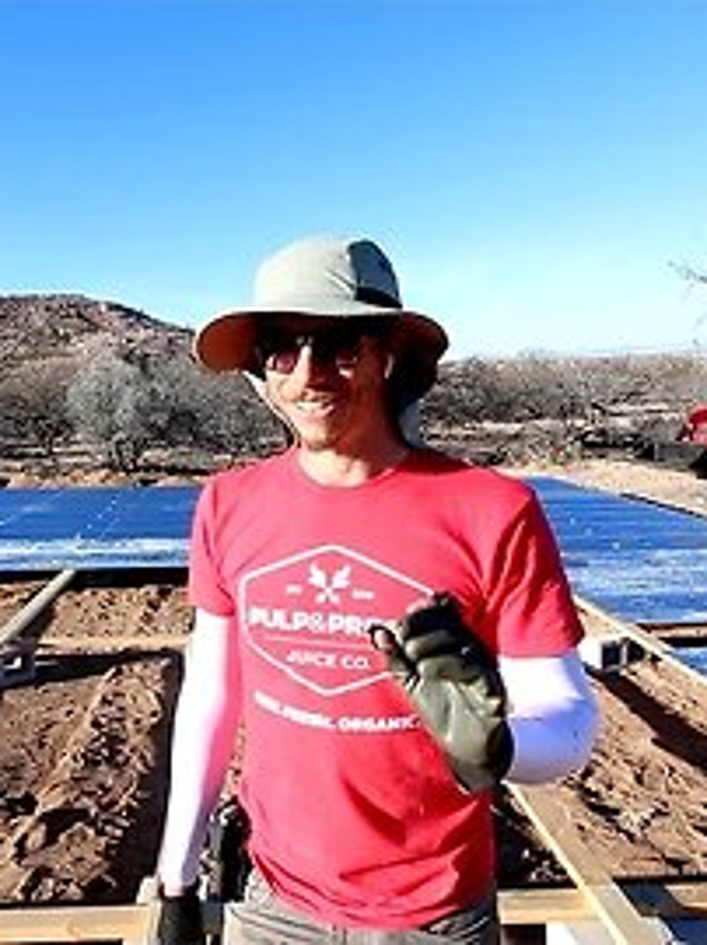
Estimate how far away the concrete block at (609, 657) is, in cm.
557.8
